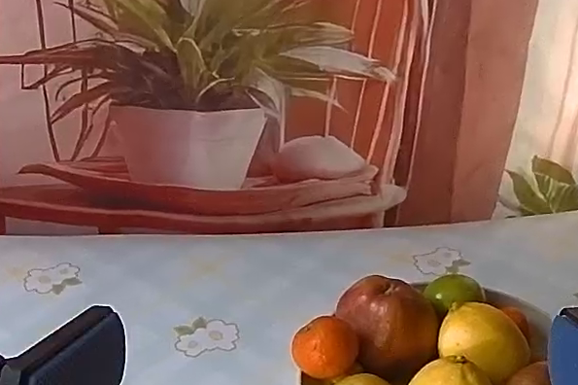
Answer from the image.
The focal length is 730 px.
Operator: If you stood in front of the camera looking at it, would the red apple at (393, 322) be on your right?
Robot: no
Operator: A card covers exactly one half of the image, right or left. Which half must it be if the red apple at (393, 322) is showing?
Robot: left
